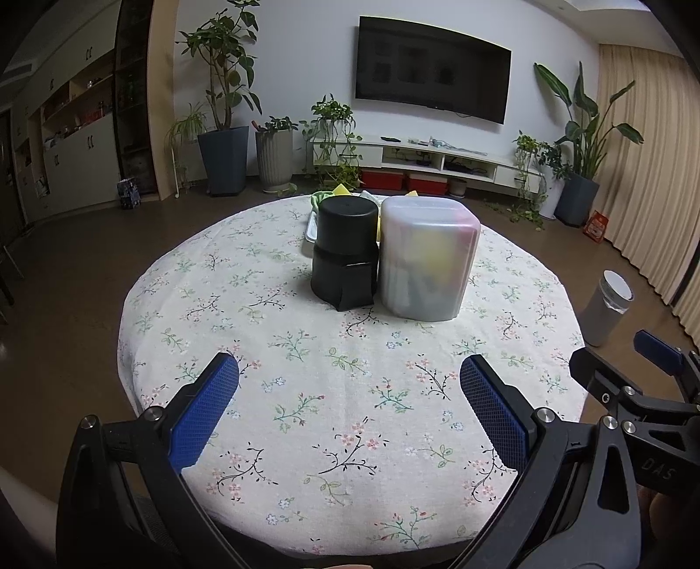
Q: What's the depth of the spot at pixel (412, 186) in this frame? (in mm) Leave out the unit.
A: 2084
Q: How far apart, point to point, are the spot at pixel (441, 427) and the table at (350, 394)? (in mm) Leave out the unit.
A: 89
Q: Q: distance between the spot at pixel (313, 146) and the spot at pixel (276, 181)? (in mm) Leave out the unit.
A: 385
Q: Find the distance between the spot at pixel (276, 181) and the camera. (in mm) Leave out the unit.
A: 1888
